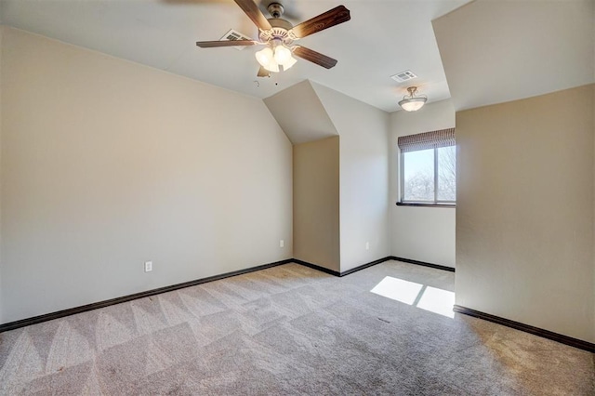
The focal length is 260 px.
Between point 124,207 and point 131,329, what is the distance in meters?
1.35

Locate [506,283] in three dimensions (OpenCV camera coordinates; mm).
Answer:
(2023, 833, 2484)

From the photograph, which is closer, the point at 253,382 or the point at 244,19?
the point at 253,382

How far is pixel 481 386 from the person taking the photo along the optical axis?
169 cm

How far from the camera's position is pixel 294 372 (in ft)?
6.02

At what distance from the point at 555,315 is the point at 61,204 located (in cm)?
479

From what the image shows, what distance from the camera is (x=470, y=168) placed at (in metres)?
2.67

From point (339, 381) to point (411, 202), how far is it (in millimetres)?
3637

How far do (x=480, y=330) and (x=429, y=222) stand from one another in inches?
87.1

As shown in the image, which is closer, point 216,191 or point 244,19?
point 244,19

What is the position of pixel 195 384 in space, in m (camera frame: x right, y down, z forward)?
(-0.69, 1.25, 1.73)

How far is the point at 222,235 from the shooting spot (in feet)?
12.5

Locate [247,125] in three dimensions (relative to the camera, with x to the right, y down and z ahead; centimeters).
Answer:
(-79, -115, 408)

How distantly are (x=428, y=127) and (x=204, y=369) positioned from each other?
4.50m

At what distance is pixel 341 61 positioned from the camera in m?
2.92

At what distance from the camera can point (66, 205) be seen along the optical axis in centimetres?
266

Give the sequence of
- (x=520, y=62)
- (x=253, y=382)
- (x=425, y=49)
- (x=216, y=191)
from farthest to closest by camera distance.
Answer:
(x=216, y=191), (x=425, y=49), (x=520, y=62), (x=253, y=382)

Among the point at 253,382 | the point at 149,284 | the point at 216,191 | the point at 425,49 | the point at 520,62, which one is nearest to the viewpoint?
the point at 253,382

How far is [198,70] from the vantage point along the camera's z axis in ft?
10.5

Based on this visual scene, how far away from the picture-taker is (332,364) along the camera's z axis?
1.91 m

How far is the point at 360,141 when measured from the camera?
4.25m

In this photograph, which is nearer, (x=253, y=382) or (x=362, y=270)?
(x=253, y=382)

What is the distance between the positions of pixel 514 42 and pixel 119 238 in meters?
4.25
